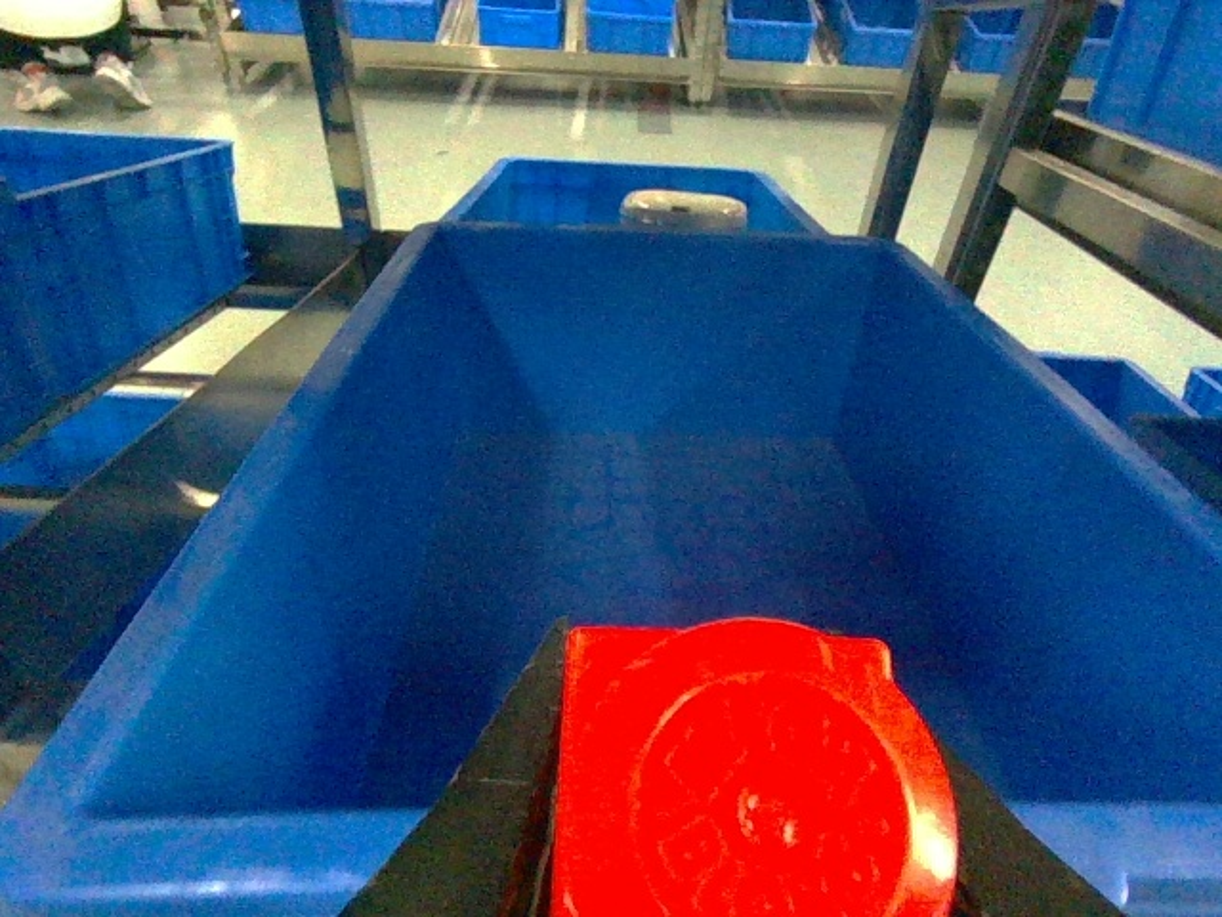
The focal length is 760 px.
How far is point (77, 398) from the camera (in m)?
0.676
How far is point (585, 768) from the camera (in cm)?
6.7
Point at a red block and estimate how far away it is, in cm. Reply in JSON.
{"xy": [755, 774], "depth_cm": 6.5}
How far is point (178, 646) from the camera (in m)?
0.201
